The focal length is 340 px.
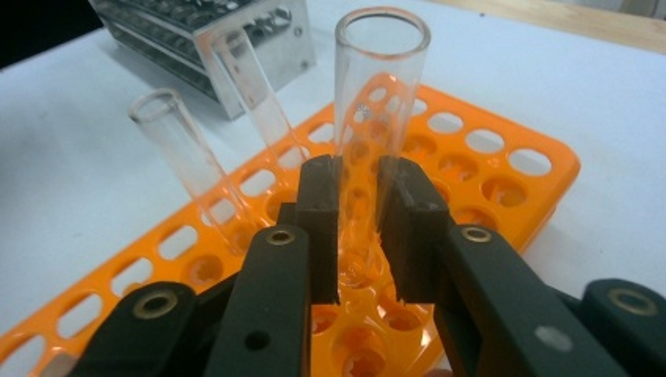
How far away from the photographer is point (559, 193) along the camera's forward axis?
0.143m

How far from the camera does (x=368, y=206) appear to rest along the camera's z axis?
0.085 meters

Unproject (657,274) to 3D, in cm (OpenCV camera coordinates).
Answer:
(15.4, 4.1, 16.1)

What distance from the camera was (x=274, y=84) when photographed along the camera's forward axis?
0.295 m

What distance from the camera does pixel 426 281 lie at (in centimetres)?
8.2

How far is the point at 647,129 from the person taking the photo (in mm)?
217

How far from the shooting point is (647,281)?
159mm

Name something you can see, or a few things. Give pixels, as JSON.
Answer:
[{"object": "clear glass test tube", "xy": [377, 95]}]

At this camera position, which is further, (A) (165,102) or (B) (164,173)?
(B) (164,173)

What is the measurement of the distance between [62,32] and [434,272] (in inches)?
30.19

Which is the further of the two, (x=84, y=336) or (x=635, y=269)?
(x=635, y=269)

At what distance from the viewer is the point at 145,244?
150mm

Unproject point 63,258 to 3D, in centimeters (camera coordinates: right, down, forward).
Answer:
(-17.0, 4.5, 21.5)

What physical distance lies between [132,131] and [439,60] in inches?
10.73

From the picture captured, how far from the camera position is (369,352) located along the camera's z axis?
114 mm

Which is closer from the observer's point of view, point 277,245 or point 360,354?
point 277,245

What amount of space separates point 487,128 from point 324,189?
118 millimetres

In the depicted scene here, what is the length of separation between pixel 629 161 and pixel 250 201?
0.222m
